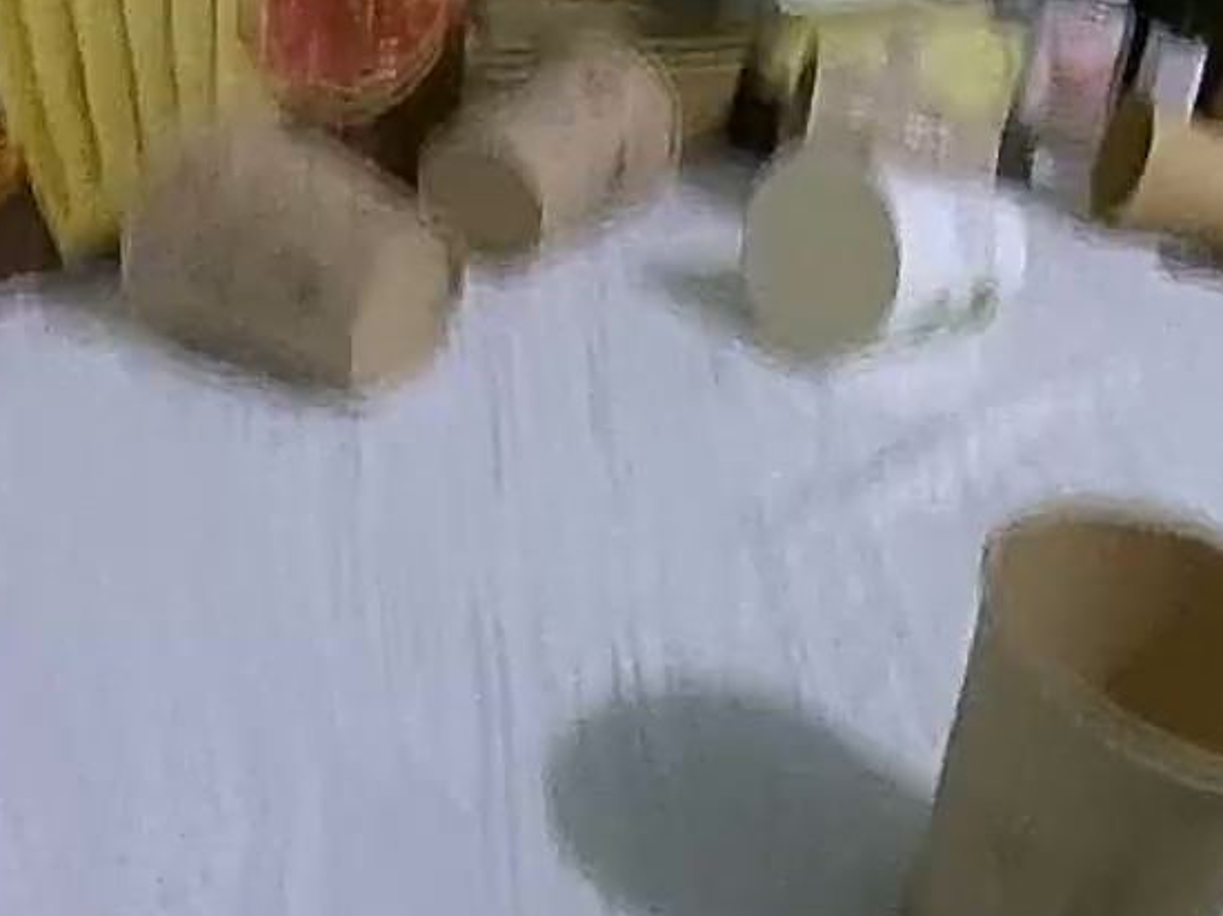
What's the range from the camera to the cup @ (272, 250) in centimeters?
Answer: 36.8 centimetres
Let me know the length of the cup @ (272, 250). [centimeters]
Answer: 10.0 centimetres
Am I right that the cup @ (272, 250) is wider than 3.3 centimetres? Write 1 for yes and 0 for no.
Answer: 1
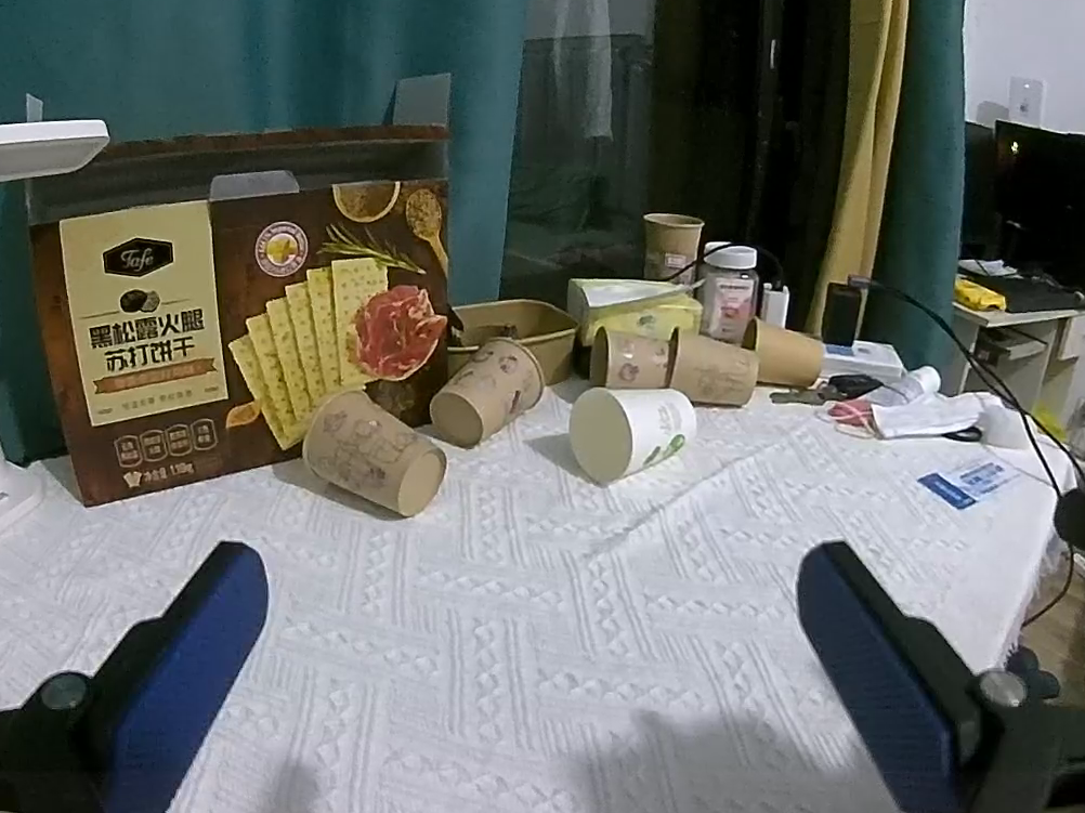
What's the range from the camera to the cracker box @ (226, 282) in centimeters?
Answer: 43.6 centimetres
Let me know the length of the brown paper cup @ (360, 448). [centimeters]
Answer: 10.1 centimetres
